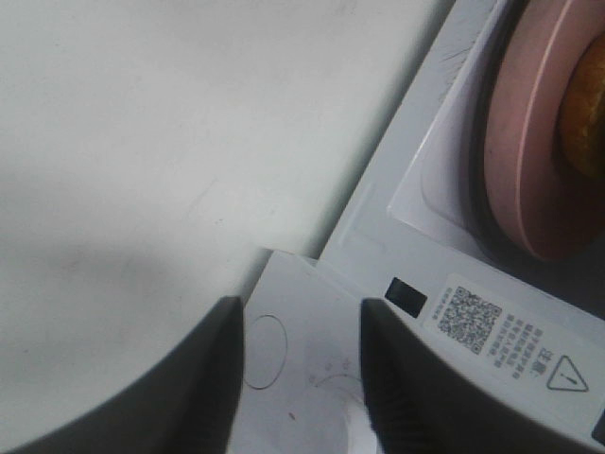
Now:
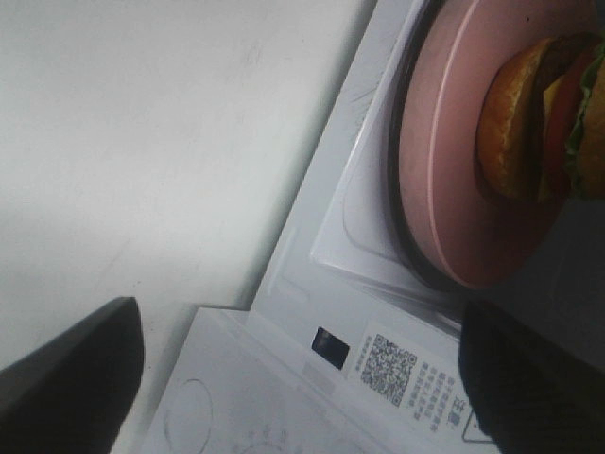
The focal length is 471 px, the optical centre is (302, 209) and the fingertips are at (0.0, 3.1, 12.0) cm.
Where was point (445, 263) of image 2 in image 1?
[522, 231]
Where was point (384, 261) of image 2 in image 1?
[453, 226]
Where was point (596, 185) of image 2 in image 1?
out of view
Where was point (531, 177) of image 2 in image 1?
out of view
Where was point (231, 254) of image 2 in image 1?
[305, 204]
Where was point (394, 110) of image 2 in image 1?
[487, 71]
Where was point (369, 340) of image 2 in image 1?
[449, 292]
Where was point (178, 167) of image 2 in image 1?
[266, 112]
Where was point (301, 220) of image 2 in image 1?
[377, 176]
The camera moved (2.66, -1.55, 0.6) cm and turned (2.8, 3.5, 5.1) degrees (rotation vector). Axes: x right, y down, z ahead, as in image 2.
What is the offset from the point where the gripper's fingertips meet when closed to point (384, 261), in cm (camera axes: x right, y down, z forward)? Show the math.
Same point in image 1: (453, 226)
Lens distortion: small
Corrected for the turn = (453, 226) rotated by (-2.8, -3.5, -5.1) degrees = (424, 237)
Parallax in x = 424 - 384 = 40 px
Pixels from centre = 424 - 302 = 122 px
Depth = (focal length * move right - pixels from centre * move ahead) / parallax = (471 * 2.66 - 122 * 0.6) / 40 = (1252.86 - 73.2) / 40 = 1179.66 / 40 = 29.5 cm
Right of the camera = (x - centre x) * depth / focal length = (384 - 302) * 29.5 / 471 = 5.1 cm
Down from the camera = (y - centre y) * depth / focal length = (261 - 209) * 29.5 / 471 = 3.3 cm
From the fingertips = (right, down, depth) - fingertips = (5.1, 3.3, 29.5) - (0.0, 3.1, 12.0) = (5.1, 0.2, 17.5) cm
If I closed now, would that point be between the fingertips? no
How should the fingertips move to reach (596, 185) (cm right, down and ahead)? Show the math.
Same point in image 1: out of view, so can't triangulate
Estimated depth: about 28.0 cm
Right of the camera: about 17.3 cm
Down from the camera: about -1.4 cm
From the fingertips = (right, down, depth) - fingertips = (17.3, -1.4, 28.0) - (0.0, 3.1, 12.0) = (17.3, -4.5, 16.0) cm
If I closed now, would that point be between the fingertips? no
